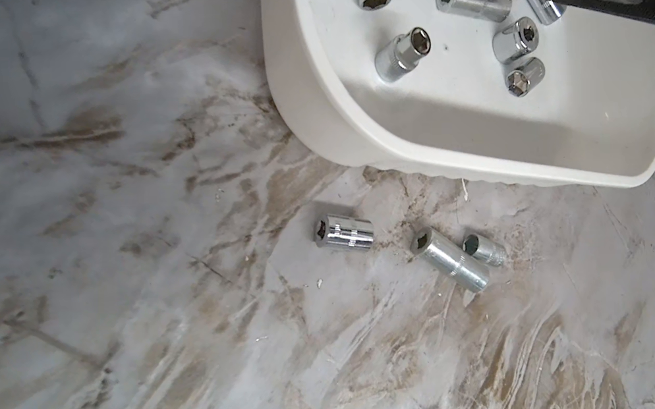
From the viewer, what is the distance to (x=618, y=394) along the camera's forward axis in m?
0.307

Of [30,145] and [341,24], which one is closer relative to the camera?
[30,145]

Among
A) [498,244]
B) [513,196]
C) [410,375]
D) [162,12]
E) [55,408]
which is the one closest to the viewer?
[55,408]

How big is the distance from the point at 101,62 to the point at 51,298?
8.2 centimetres

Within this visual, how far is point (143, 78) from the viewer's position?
7.45 inches

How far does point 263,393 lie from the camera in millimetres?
191

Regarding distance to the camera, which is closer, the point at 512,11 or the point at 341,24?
the point at 341,24

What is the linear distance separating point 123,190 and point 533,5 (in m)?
0.270

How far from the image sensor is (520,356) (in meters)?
0.263

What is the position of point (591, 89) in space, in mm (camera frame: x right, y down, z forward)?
(178, -71, 289)

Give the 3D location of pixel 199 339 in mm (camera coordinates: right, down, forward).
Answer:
(-51, 52, 183)

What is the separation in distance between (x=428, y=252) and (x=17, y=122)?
0.173 metres

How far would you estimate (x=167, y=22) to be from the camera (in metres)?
0.196

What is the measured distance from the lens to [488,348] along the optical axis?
252 mm

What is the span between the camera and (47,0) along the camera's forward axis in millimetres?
179

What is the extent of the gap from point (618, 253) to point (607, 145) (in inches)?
4.09

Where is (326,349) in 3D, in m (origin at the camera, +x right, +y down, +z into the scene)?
(0.000, 0.065, 0.206)

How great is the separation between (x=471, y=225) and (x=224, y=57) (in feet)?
0.512

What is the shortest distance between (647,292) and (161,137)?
379 millimetres

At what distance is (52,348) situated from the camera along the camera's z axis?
6.38 inches

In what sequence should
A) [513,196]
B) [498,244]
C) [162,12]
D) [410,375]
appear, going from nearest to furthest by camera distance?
[162,12]
[410,375]
[498,244]
[513,196]

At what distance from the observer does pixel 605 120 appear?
10.93 inches

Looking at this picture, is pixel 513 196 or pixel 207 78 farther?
pixel 513 196
